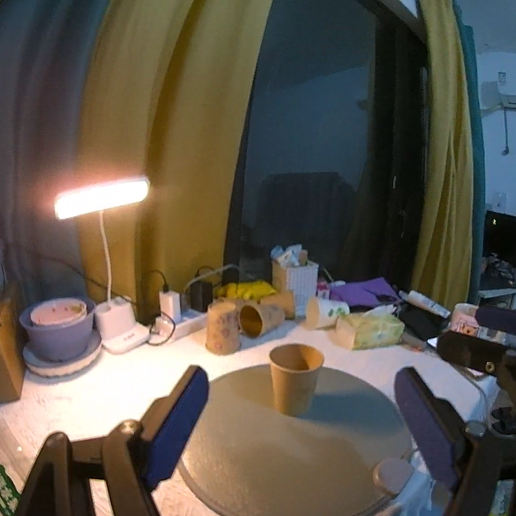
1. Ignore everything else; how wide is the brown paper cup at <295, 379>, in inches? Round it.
I'd say 2 in.
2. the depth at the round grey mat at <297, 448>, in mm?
It's roughly 306 mm from the lens.
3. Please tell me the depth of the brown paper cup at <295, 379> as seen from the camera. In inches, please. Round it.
Around 13 in.
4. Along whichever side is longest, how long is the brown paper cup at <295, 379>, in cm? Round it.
It comes to about 10 cm.
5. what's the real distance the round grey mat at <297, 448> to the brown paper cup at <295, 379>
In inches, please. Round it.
It's about 3 in.
